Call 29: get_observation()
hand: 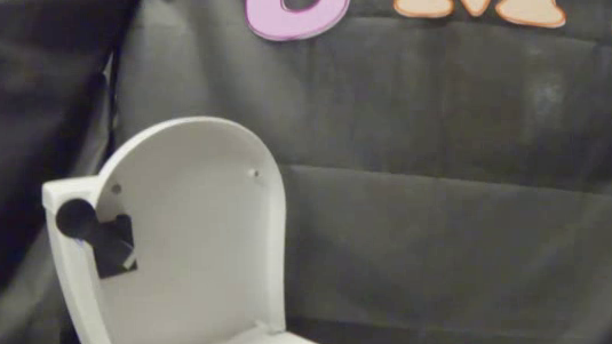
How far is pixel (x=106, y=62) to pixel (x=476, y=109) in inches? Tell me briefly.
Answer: Roughly 36.6 inches in a straight line.
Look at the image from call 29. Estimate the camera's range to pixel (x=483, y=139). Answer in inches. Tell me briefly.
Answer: Roughly 26.5 inches from the viewpoint.
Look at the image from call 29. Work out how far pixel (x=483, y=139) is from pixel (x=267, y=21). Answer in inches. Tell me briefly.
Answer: Close to 22.5 inches.
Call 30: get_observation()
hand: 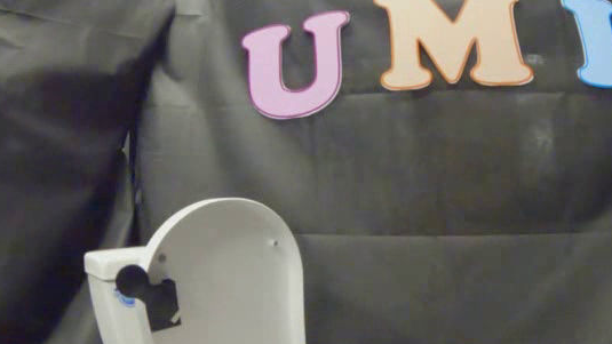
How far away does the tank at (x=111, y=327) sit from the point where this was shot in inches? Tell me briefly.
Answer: About 20.3 inches from the camera.
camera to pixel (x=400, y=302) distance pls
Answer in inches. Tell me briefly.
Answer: Estimated at 31.5 inches.
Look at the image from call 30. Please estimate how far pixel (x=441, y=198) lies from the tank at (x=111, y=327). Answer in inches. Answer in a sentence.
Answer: It comes to 28.5 inches.
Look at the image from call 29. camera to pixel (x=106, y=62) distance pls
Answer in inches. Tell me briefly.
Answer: Roughly 34.4 inches.
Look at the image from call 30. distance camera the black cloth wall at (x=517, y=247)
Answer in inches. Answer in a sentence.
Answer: Its depth is about 28.2 inches.
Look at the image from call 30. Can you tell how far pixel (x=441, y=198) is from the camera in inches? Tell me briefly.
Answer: 30.9 inches from the camera.
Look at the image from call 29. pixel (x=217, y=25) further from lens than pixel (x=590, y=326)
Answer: yes
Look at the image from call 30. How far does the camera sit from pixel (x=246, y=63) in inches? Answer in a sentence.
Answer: Pixel (x=246, y=63) sits about 39.7 inches away.
